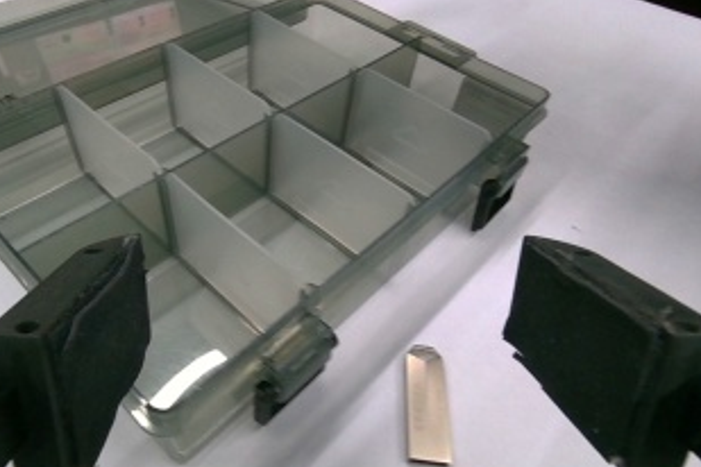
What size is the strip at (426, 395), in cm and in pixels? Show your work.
Physical size ≈ 3.7 cm
Edges: (424, 345), (430, 462)
Size in the image = √((430 - 424)² + (462 - 345)²) = 117 px
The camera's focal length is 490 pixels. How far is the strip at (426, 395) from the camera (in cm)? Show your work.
Depth = focal length · physical size / size in the image = 490 · 3.7 / 117 = 15.5 cm
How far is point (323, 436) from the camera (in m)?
0.150
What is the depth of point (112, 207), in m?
0.149
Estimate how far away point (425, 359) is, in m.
0.164
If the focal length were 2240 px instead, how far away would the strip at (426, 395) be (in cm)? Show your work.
Depth = focal length · physical size / size in the image = 2240 · 3.7 / 117 = 70.8 cm
